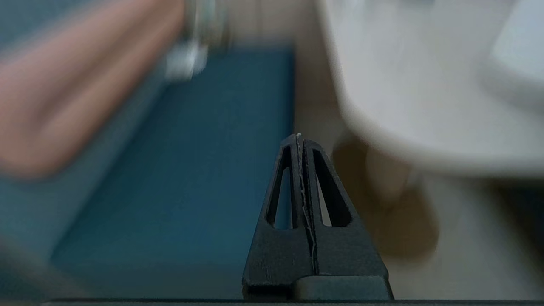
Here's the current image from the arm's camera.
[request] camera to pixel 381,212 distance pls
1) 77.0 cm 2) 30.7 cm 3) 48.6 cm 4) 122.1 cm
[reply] 4
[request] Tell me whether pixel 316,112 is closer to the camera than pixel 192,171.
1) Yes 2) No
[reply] 2
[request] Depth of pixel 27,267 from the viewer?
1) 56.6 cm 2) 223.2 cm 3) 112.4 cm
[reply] 1
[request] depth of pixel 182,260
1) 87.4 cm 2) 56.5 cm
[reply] 2
